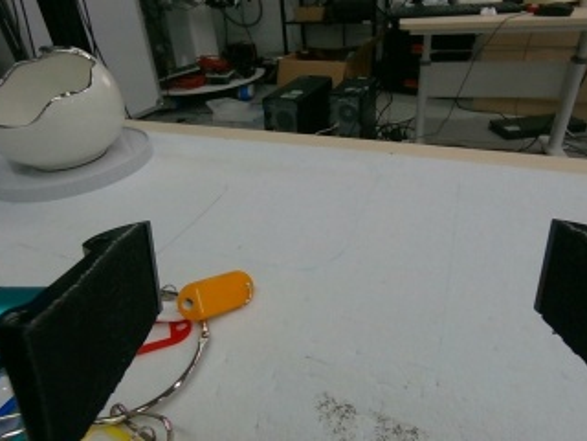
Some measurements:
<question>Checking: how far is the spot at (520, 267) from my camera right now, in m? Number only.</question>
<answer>0.253</answer>
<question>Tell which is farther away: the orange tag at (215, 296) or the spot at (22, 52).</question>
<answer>spot at (22, 52)</answer>
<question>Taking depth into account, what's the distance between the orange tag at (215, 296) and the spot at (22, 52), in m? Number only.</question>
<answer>1.323</answer>
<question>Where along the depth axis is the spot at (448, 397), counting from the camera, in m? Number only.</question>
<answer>0.183</answer>
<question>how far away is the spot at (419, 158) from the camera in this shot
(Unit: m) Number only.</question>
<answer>0.397</answer>
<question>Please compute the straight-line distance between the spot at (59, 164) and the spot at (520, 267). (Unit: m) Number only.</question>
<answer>0.413</answer>
